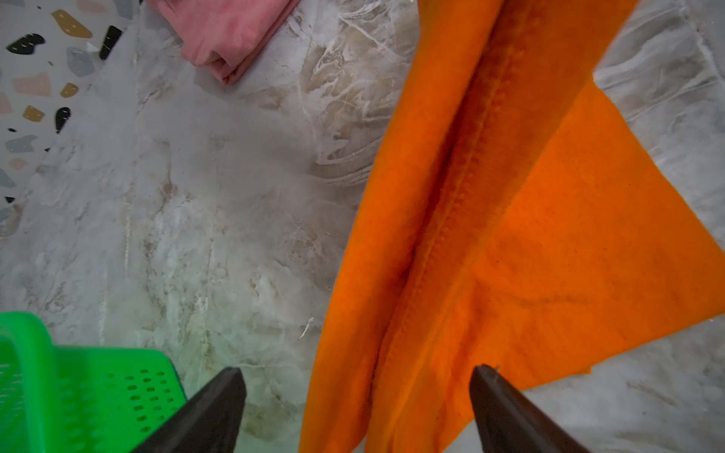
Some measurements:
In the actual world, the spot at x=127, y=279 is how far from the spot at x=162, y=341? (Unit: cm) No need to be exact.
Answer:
approx 8 cm
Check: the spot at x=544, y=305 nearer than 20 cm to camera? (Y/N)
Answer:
Y.
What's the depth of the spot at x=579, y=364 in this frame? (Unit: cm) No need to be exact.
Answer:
Maybe 13 cm.
